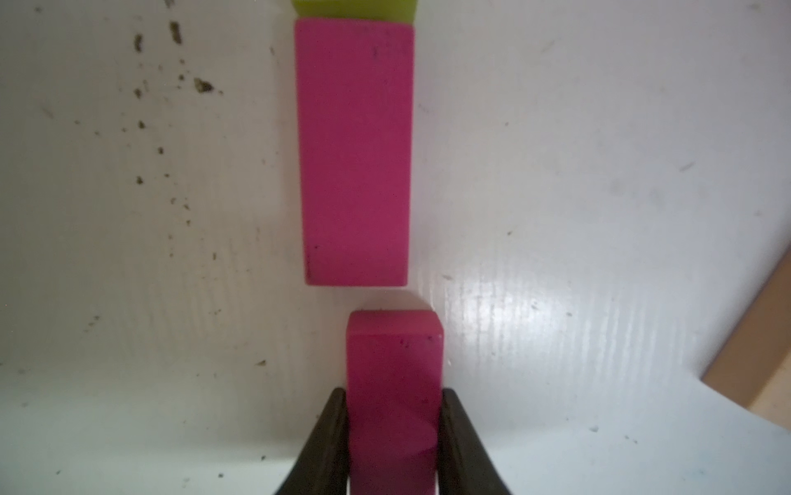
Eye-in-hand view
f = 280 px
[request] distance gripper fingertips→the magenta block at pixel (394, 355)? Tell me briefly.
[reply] The magenta block at pixel (394, 355) lies roughly 2.6 cm from the fingertips.
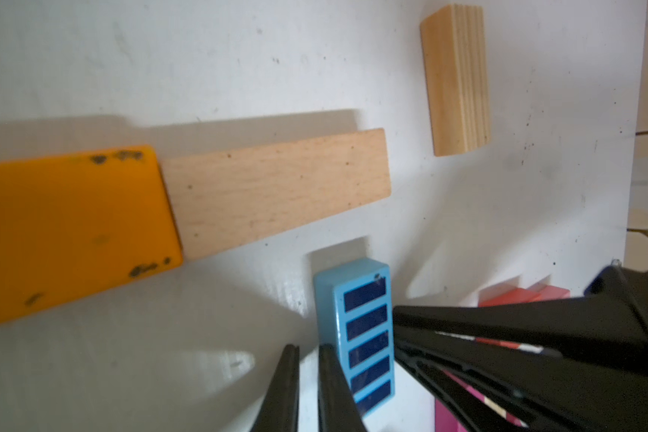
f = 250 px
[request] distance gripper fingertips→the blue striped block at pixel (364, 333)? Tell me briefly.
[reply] The blue striped block at pixel (364, 333) lies roughly 2.2 cm from the fingertips.
